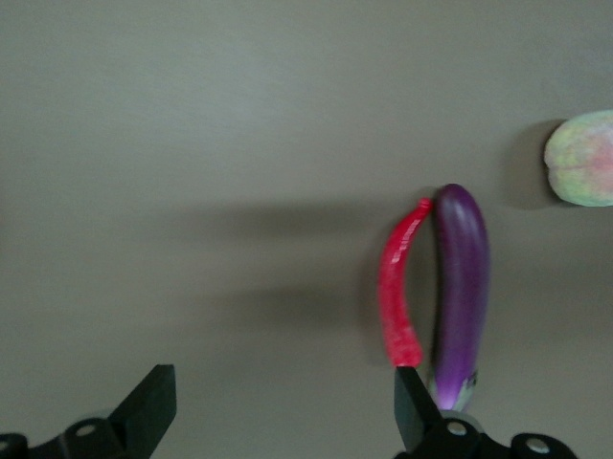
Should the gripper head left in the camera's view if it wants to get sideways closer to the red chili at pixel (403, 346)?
no
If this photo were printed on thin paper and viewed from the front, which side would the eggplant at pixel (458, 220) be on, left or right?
right
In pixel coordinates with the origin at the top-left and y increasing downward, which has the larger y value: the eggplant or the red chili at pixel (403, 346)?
the red chili
